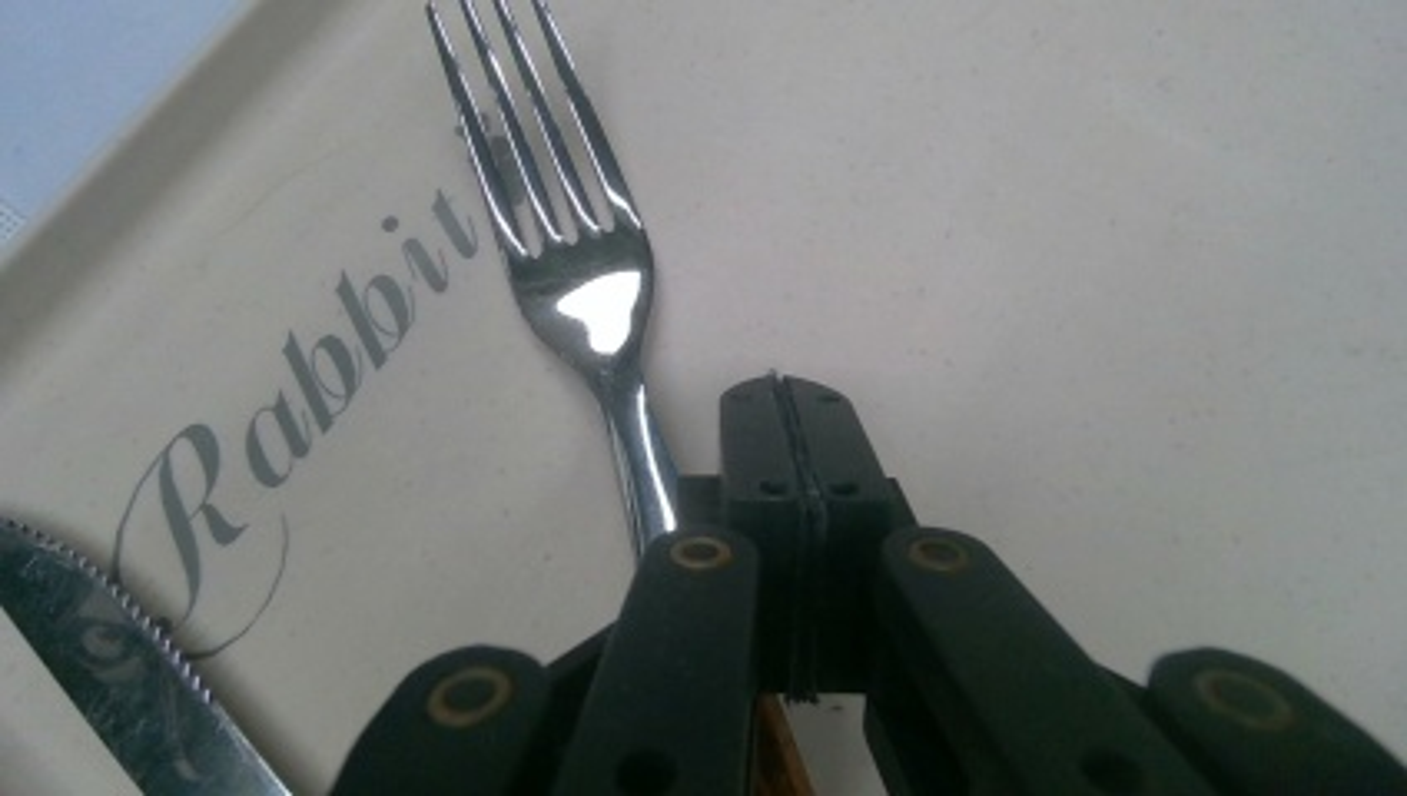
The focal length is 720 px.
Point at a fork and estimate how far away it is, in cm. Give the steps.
Location: (579, 260)
Edge pixels: (511, 286), (647, 242)
Size in the image = √((647 − 511)² + (286 − 242)²) = 143 px
Physical size ≈ 2.4 cm
Depth = focal length × physical size / size in the image = 720 × 2.4 / 143 = 12.1 cm
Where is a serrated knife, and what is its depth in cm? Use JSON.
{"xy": [131, 681], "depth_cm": 10.7}
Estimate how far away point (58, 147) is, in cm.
13.6
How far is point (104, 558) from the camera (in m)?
0.11
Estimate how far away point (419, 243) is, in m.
0.12
